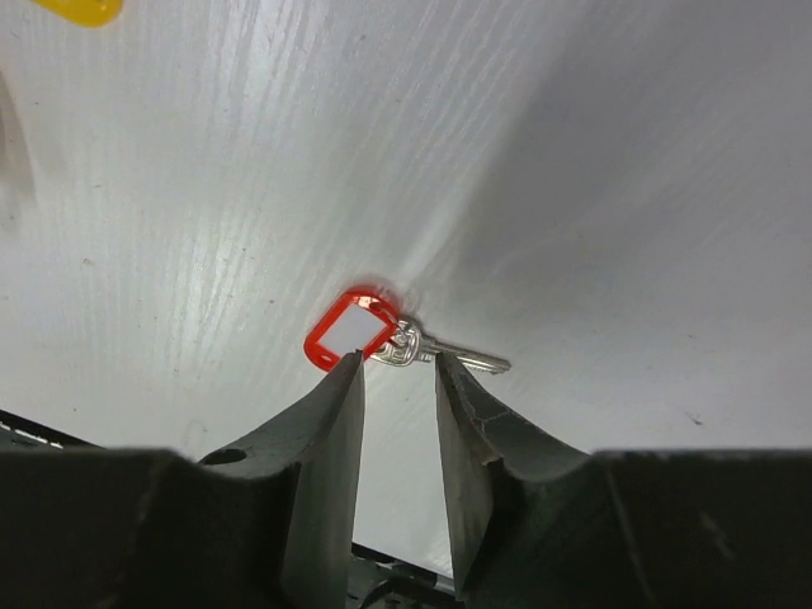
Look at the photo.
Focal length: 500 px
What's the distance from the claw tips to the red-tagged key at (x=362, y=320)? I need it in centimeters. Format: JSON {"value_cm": 2.9}
